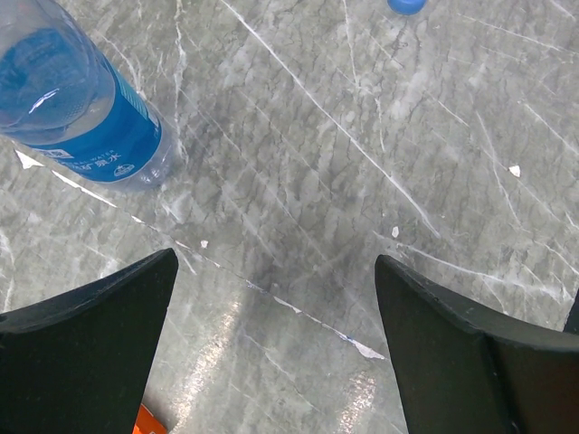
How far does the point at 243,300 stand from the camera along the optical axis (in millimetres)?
255

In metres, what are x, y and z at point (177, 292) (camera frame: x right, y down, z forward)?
(-0.080, 0.053, 0.256)

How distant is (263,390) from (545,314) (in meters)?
0.206

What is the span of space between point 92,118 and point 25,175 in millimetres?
160

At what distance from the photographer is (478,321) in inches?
3.07

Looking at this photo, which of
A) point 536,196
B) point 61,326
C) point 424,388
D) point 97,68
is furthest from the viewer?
point 536,196

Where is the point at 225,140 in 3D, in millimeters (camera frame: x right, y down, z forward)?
(-50, -62, 280)

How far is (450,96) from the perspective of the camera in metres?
0.284

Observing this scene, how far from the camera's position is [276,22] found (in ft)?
0.990

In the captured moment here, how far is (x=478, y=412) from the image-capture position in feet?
0.238

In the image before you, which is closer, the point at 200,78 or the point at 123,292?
the point at 123,292

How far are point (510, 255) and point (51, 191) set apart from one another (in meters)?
0.353

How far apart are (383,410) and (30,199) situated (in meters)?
0.306

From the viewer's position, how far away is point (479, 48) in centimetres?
29.2

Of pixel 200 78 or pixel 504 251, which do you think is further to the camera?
pixel 200 78

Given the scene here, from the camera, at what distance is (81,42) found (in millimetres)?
155

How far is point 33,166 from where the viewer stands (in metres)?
0.280

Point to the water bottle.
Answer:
[77,100]
